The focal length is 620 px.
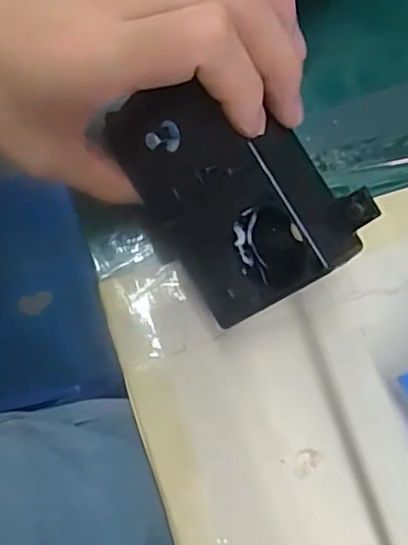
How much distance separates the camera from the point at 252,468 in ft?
0.910

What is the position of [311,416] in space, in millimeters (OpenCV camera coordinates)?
(48, 66, 282)

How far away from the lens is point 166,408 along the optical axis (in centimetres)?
28.0

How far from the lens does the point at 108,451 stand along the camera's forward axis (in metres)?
0.450

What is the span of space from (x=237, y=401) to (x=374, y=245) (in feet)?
0.326

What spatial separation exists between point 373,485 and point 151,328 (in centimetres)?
12.3

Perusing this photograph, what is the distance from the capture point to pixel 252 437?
11.01 inches

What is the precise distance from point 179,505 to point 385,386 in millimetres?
109

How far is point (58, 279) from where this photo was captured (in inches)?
40.57

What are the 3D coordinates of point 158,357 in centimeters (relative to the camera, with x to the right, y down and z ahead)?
(-2.1, 4.0, 28.4)

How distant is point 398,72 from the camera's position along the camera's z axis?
0.323m

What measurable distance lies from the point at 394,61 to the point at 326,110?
0.044 m

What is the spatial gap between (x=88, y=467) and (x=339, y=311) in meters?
0.243

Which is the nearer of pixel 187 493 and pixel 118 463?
pixel 187 493

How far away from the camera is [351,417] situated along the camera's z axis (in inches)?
11.25

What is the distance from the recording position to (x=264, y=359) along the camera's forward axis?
11.18 inches

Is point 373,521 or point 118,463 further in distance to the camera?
point 118,463

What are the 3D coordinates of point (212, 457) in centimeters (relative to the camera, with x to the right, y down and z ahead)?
(0.3, 8.4, 27.8)

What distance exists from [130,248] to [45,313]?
78.2 centimetres

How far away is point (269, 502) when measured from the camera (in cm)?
27.5
